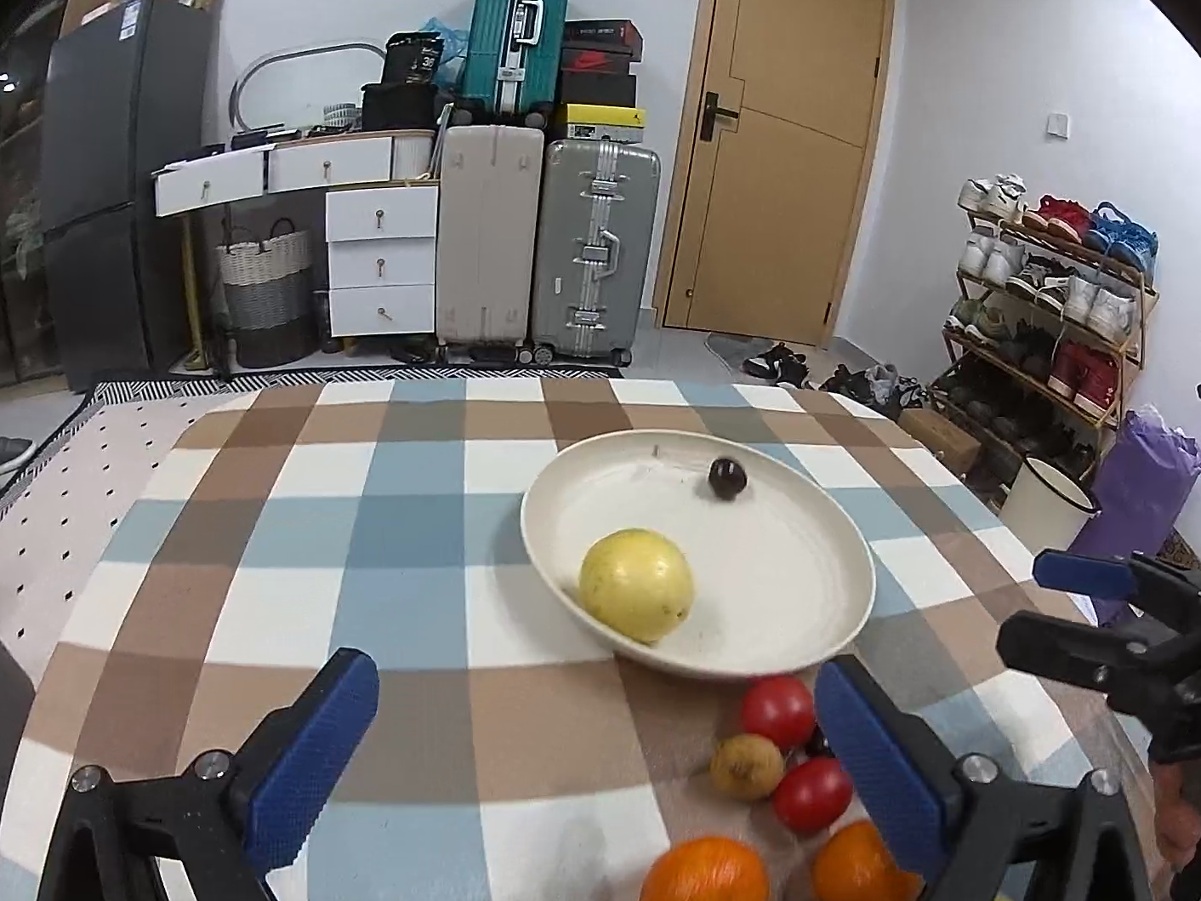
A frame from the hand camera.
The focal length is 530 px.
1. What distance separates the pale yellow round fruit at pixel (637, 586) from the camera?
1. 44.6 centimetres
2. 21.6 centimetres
2
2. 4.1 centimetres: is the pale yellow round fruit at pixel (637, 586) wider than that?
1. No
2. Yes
2
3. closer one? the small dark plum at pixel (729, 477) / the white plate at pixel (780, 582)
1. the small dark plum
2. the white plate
2
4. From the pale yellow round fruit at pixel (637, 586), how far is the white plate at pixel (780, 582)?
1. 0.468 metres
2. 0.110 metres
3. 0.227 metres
2
